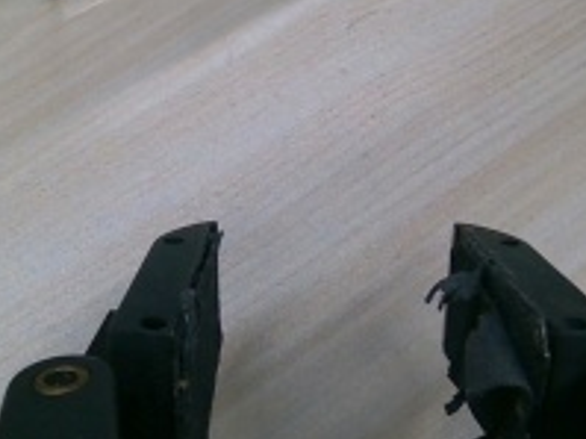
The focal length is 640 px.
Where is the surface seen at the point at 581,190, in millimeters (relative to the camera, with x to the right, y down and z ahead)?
(61, -6, 137)

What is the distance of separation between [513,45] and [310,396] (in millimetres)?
95

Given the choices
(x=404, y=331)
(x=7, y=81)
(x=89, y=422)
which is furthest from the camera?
(x=7, y=81)

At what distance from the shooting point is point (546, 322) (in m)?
0.07

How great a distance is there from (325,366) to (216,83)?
6.8 centimetres

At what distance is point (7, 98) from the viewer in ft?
0.47

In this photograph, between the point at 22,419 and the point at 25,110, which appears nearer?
the point at 22,419

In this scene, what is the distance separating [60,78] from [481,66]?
97mm

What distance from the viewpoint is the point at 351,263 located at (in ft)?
0.42

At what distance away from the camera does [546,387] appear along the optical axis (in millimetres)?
71

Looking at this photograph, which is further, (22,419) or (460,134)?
(460,134)

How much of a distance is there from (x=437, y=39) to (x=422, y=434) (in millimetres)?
91

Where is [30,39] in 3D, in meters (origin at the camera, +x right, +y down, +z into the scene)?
(-0.062, -0.042, 0.151)

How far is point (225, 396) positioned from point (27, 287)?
4.5 centimetres

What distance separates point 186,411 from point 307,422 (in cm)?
4.6

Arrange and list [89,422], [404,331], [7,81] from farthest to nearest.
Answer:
[7,81] > [404,331] > [89,422]

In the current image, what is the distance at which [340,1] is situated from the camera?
0.16 meters

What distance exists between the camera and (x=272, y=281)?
0.417 feet

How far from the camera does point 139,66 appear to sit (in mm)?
148

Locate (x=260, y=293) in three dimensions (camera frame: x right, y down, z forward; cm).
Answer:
(-0.6, 1.5, 12.6)

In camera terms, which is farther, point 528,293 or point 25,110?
point 25,110

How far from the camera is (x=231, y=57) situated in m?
0.15

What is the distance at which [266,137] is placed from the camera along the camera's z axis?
0.14m
